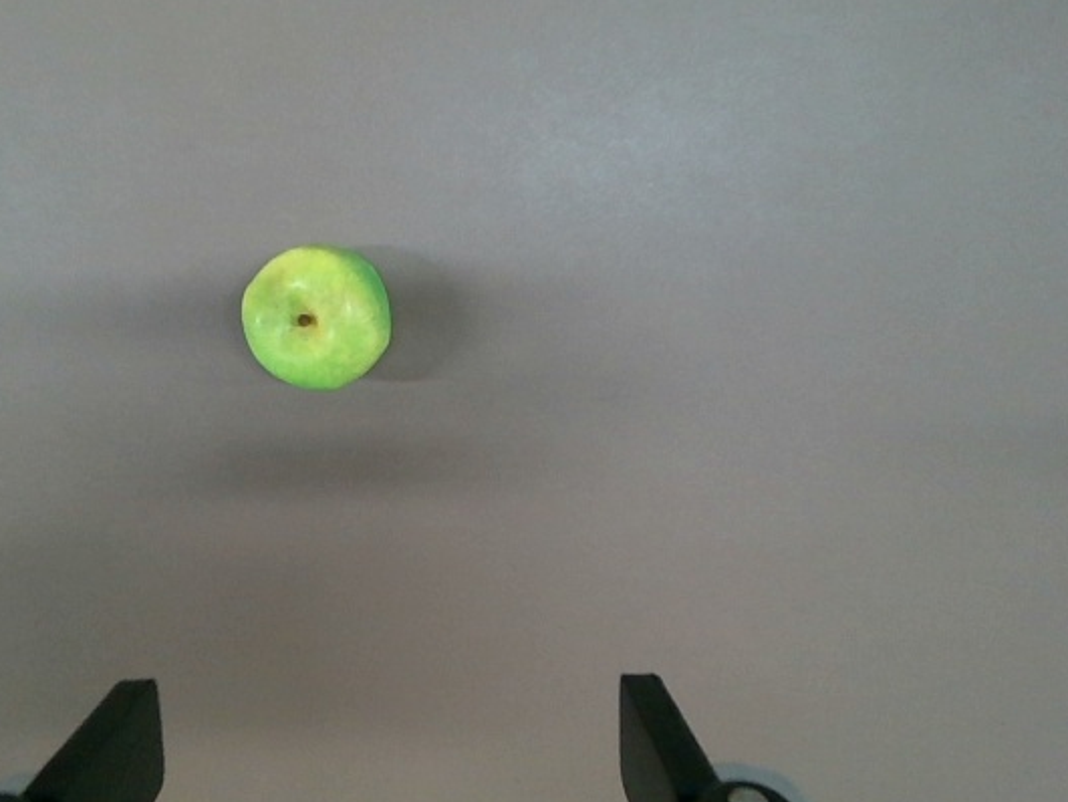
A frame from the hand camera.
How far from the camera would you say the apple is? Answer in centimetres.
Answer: ~40.4 cm.
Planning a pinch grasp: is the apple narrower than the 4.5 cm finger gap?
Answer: No.
